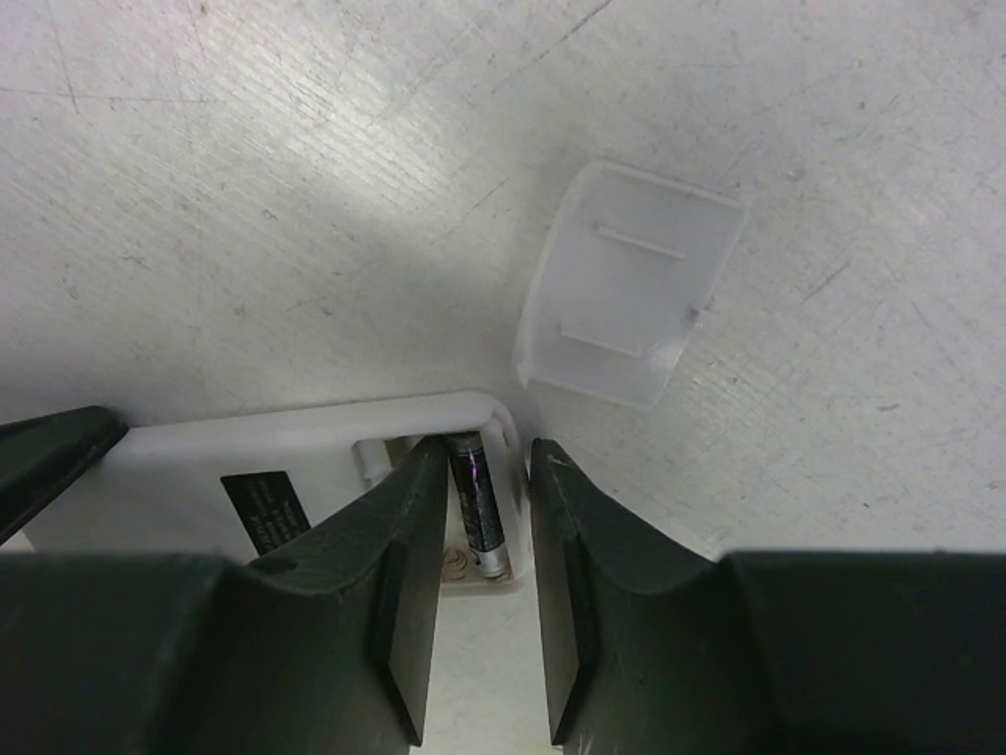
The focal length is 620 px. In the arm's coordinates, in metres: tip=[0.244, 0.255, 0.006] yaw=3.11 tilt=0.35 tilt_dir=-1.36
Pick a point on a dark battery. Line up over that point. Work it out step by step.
Dark battery: pixel (475, 510)
Going straight down, the gripper lands at: (487, 453)
Offset right in the image ≈ -0.003 m
Offset up in the image ≈ -0.011 m
Image right, in the arm's axes = (cos(yaw), sin(yaw)) = (cos(3.11), sin(3.11)) = (-1.000, 0.032)
Image up, in the arm's axes = (-sin(yaw), cos(yaw)) = (-0.032, -1.000)
Move = offset right × image right + offset up × image up = -0.003 × (-1.000, 0.032) + (-0.011) × (-0.032, -1.000) = (0.003, 0.011) m
New position = tip + move = (0.244, 0.255) + (0.003, 0.011) = (0.247, 0.266) m
Distance to move = √(0.003² + 0.011²) = 0.011 m
Lined up before moving (within 0.02 m)? 0.011 < 0.02, so yes
